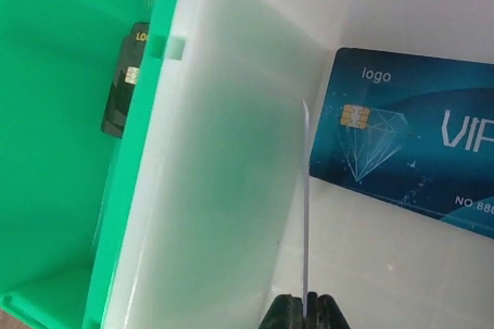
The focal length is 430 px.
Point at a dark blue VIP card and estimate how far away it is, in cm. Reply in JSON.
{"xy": [467, 144], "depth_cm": 14.5}
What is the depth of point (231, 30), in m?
0.128
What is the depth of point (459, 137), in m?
0.146
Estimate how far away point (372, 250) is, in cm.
16.8
